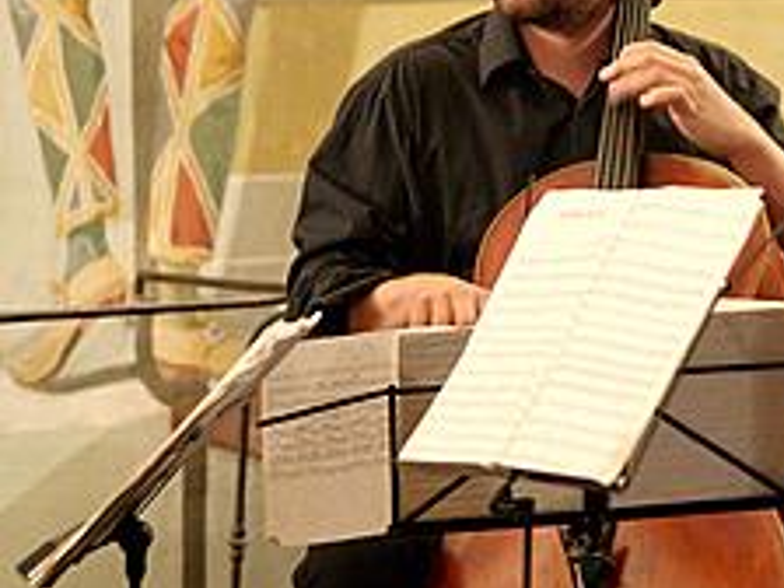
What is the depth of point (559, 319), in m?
5.005
